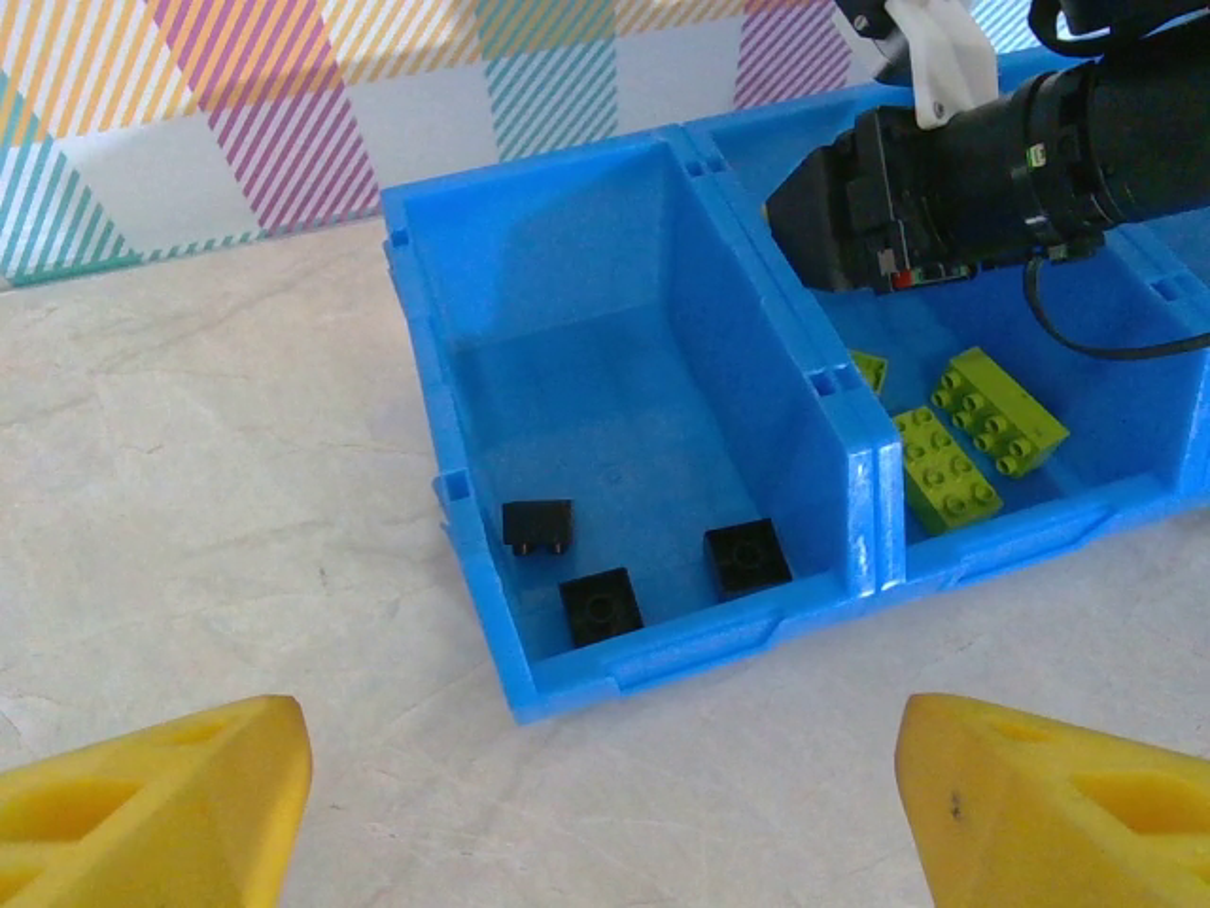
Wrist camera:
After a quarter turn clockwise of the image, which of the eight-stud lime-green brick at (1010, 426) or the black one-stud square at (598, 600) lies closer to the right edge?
the eight-stud lime-green brick
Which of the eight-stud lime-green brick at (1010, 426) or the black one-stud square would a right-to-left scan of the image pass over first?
the eight-stud lime-green brick
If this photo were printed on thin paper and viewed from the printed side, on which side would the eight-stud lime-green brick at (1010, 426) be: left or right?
right
